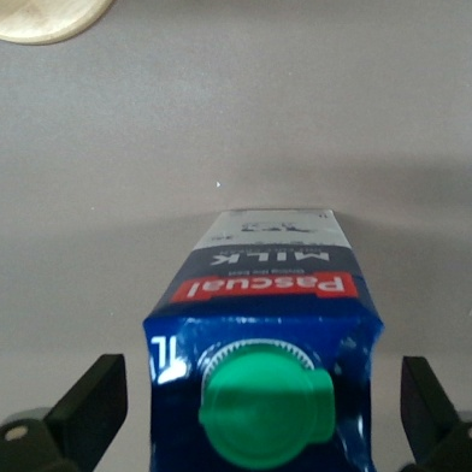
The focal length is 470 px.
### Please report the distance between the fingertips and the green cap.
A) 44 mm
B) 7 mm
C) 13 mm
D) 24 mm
A) 44 mm

